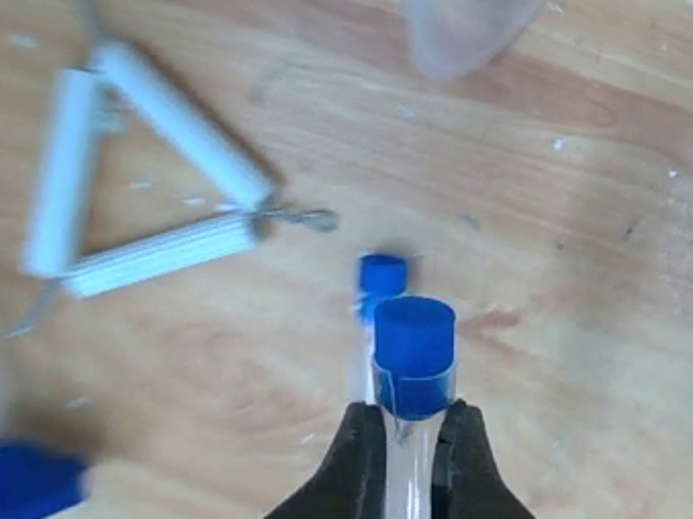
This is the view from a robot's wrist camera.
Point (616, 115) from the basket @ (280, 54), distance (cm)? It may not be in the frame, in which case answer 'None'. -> None
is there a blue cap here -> Yes.
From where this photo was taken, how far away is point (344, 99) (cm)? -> 22.9 cm.
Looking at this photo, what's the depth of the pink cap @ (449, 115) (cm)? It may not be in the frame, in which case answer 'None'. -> None
